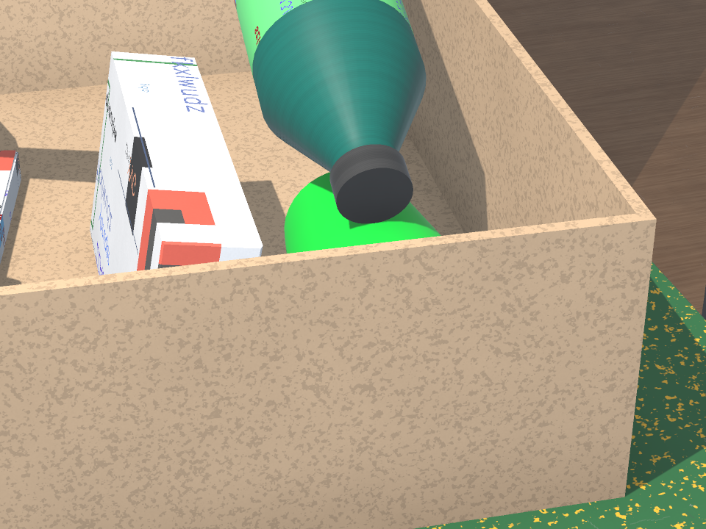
In the comparison between the spot at (123, 217) and the spot at (244, 56), the closer to the camera is the spot at (123, 217).
Relative to the camera, the bottle at (340, 92) sits at a depth of 64.6 cm.
The distance from the bottle at (340, 92) to the spot at (244, 56) is 29.8 cm.
The estimated depth of the spot at (248, 222) from the camera is 61.8 cm.
From the lens, the spot at (587, 145) is about 61.1 cm away.
The spot at (357, 170) has a depth from the camera of 62.8 cm.
